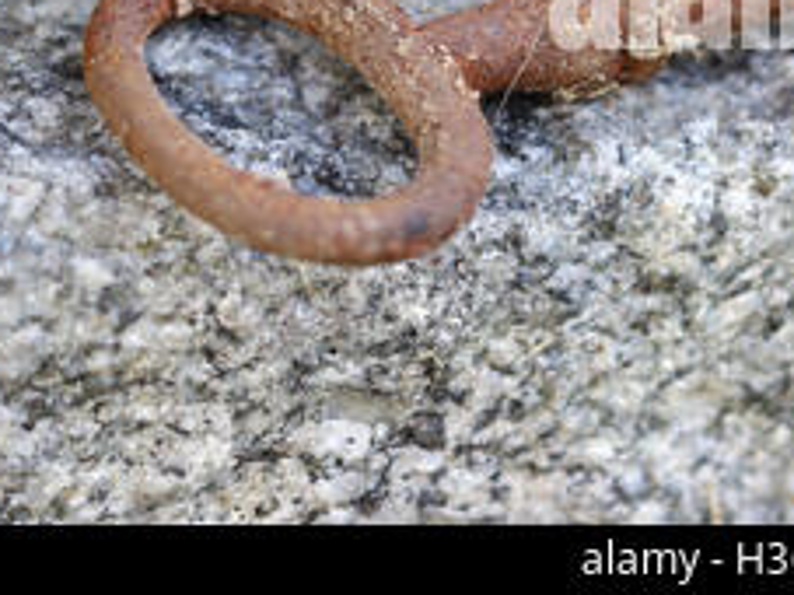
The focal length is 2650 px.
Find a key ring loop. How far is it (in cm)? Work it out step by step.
Position in the image: (341, 33)
Opposite edges: (99, 8), (480, 197)
Size in pixels = sqrt((480 - 99)^2 + (197 - 8)^2) = 425 px
Actual size ≈ 2.5 cm
Depth = focal length * actual size / size in pixels = 2650 * 2.5 / 425 = 15.6 cm
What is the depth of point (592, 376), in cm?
16.9
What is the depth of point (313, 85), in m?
0.167
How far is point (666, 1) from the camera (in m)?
0.168
